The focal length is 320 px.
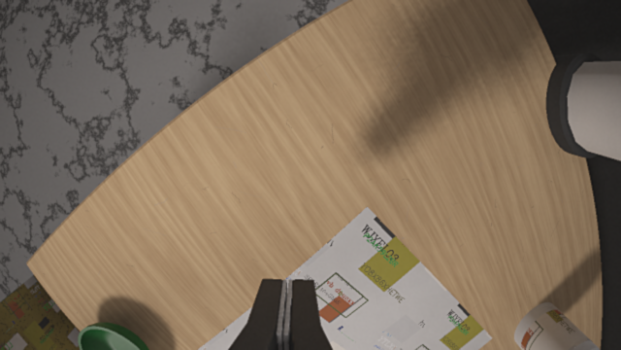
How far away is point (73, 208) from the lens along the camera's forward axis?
3.606 ft

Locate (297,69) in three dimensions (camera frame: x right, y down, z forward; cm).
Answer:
(-0.8, -6.8, 19.7)

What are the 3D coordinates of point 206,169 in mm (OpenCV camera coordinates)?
(-72, -4, 211)

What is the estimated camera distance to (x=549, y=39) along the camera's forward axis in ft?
1.19

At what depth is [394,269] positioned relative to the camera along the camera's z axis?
234 millimetres

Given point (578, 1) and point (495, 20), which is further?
point (578, 1)

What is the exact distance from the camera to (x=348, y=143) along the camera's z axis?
21.0 cm

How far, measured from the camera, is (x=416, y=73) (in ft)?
0.66

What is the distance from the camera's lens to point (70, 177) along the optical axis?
1.07 meters

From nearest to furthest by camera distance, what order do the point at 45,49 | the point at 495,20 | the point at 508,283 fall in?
1. the point at 495,20
2. the point at 508,283
3. the point at 45,49

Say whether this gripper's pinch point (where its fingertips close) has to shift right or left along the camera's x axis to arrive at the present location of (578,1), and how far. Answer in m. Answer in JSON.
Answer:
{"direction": "right", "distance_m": 0.356}

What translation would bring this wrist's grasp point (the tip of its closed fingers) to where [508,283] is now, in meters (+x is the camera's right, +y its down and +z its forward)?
(0.194, 0.044, 0.105)

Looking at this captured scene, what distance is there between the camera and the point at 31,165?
104.6 cm

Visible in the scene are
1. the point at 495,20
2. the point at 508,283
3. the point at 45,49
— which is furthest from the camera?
the point at 45,49

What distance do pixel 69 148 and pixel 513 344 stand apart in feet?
4.80

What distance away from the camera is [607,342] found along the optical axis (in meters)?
0.51

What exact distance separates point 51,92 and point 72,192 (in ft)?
1.40

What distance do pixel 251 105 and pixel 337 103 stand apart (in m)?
0.06

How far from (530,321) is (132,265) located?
1.239ft

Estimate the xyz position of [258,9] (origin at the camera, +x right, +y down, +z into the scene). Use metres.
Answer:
(-0.174, -0.554, 0.960)

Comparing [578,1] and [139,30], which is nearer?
[578,1]

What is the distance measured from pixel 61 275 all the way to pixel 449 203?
0.35 m

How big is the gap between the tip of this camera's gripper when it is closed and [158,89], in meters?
1.08

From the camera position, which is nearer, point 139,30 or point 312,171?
point 312,171

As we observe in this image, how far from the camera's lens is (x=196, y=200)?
0.22 m

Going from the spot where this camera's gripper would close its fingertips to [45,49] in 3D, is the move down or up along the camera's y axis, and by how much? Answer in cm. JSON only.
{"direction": "up", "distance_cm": 58.3}

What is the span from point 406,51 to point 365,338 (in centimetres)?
23.2
